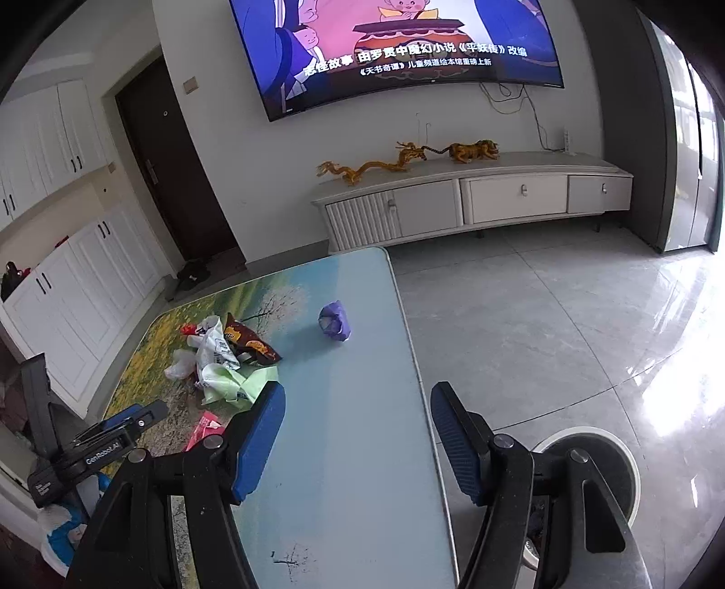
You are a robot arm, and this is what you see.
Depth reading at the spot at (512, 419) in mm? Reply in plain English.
The range from the camera to the spot at (512, 419) is 615 mm.
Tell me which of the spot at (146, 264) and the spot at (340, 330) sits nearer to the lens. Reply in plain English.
Of the spot at (146, 264) and the spot at (340, 330), the one in front from the camera's view is the spot at (340, 330).
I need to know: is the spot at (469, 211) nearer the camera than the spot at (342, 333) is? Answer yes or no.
no
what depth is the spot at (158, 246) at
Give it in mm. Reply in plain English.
The distance from the camera to the spot at (158, 246) is 1919 mm.
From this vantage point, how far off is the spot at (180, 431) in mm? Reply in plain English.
Relative to the camera, the spot at (180, 431) sits at a depth of 289 mm.
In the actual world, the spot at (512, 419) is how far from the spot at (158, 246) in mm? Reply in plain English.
The direct distance between the spot at (512, 419) and the spot at (158, 246) works out to 2644 mm.
